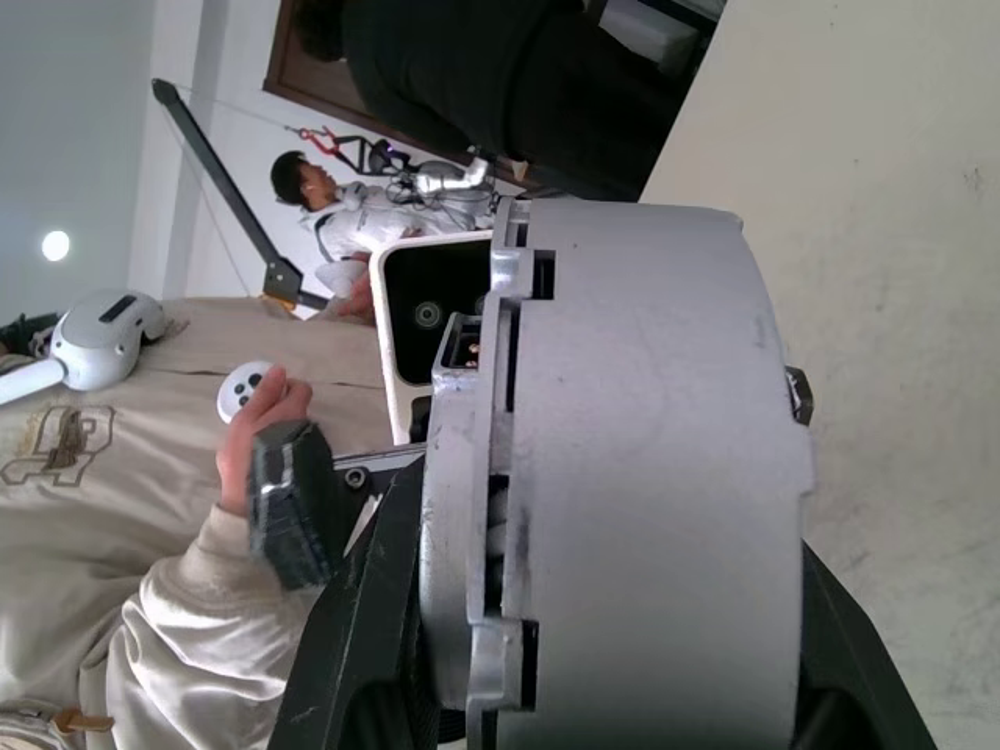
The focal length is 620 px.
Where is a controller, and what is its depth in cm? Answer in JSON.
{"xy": [244, 378], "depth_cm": 55.9}
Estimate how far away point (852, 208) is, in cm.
31.9
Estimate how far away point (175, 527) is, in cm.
57.3
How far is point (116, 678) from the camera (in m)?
0.462
